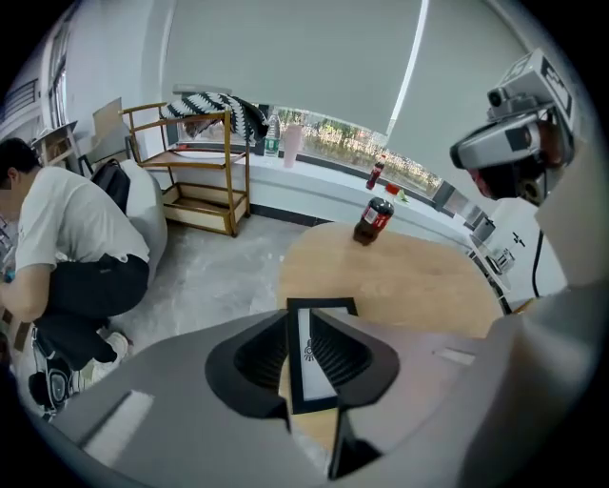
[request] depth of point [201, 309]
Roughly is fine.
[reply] 21 in
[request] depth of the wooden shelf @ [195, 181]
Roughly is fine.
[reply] 36 in
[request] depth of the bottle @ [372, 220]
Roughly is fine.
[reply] 12 in
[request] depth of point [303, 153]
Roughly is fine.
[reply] 40 in
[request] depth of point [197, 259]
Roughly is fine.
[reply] 28 in
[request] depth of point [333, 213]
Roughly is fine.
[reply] 40 in
